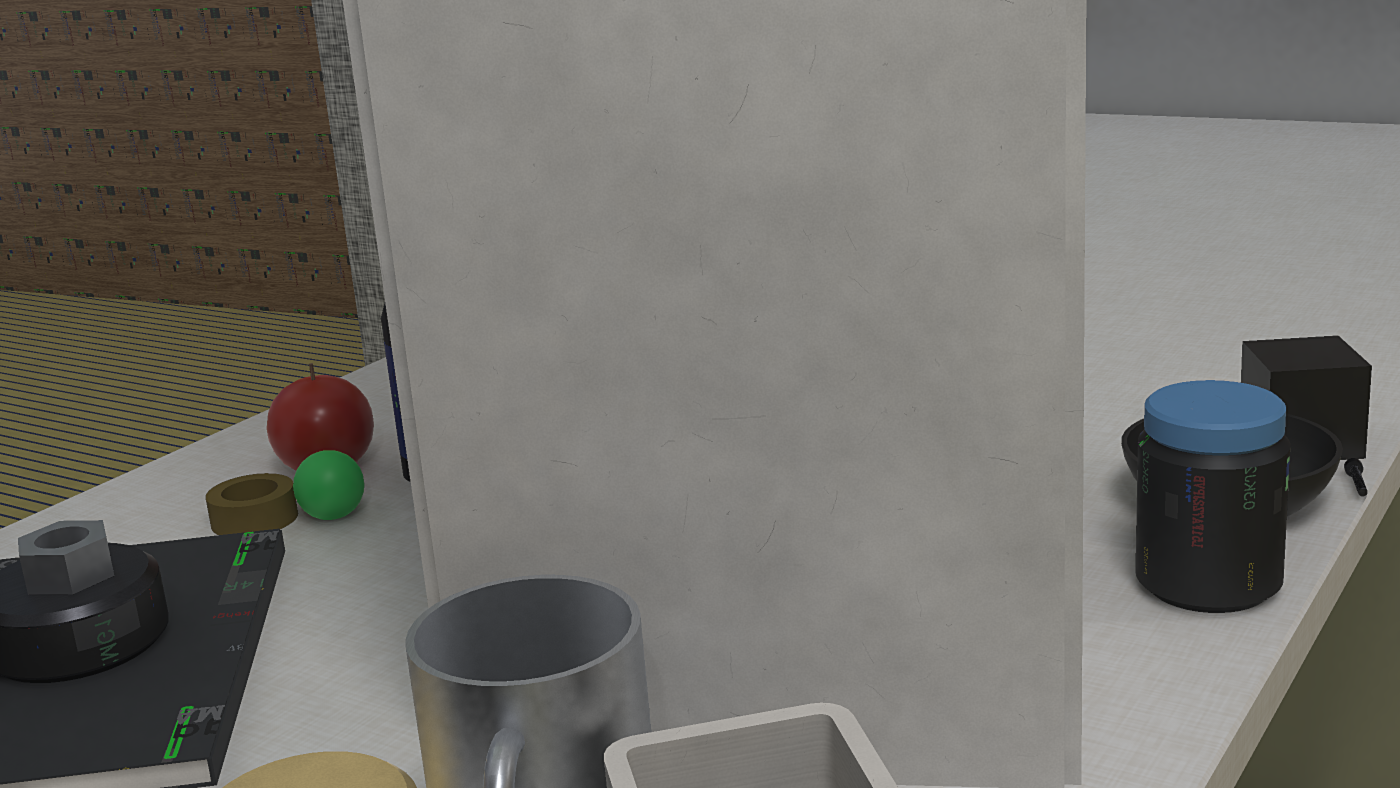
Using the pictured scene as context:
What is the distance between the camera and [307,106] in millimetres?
4353

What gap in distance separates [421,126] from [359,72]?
0.097 feet

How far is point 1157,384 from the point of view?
1065 mm

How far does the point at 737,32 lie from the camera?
56.7cm

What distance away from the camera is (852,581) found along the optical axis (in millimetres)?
632

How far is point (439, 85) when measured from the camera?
590 millimetres

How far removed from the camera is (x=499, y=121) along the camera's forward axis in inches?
23.28

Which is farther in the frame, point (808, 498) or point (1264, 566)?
point (1264, 566)

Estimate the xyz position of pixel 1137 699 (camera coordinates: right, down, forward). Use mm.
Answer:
(186, 130, 707)

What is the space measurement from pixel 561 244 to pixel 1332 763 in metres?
1.715

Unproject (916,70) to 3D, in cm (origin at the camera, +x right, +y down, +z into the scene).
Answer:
(7.3, -10.9, 56.2)

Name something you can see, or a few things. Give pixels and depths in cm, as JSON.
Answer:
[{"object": "jar", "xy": [1212, 495], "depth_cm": 74.8}, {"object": "nut", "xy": [65, 557], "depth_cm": 76.0}]

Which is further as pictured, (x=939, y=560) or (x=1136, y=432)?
(x=1136, y=432)

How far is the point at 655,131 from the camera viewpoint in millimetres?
584

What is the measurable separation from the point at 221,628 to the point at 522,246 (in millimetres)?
306

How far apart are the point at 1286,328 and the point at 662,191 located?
0.700 meters

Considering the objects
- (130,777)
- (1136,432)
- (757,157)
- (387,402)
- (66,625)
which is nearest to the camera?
(757,157)

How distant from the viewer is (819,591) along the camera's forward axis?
25.01 inches
